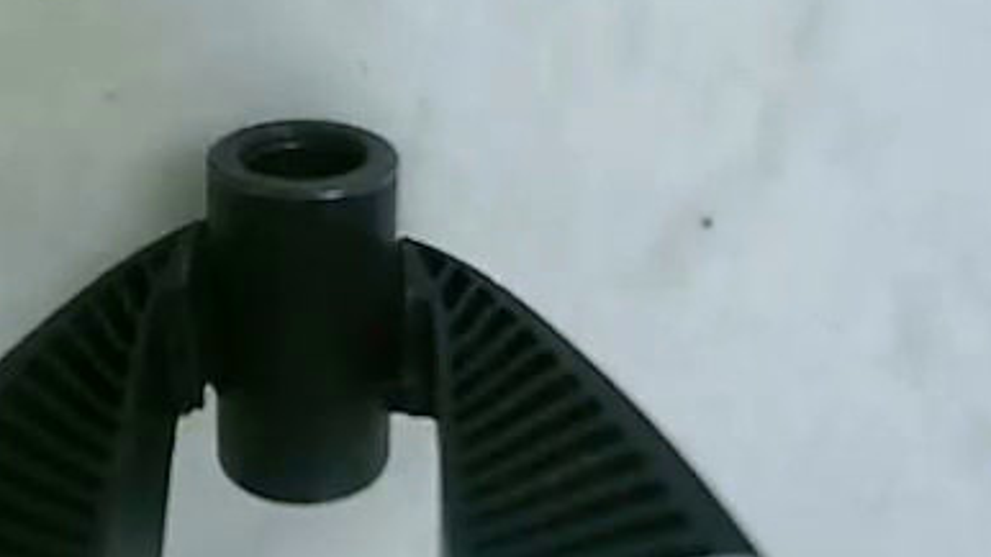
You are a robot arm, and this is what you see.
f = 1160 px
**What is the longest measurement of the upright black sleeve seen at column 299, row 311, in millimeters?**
40 mm

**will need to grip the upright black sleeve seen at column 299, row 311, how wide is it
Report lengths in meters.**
0.02 m

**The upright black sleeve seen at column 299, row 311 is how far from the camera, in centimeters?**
11 cm

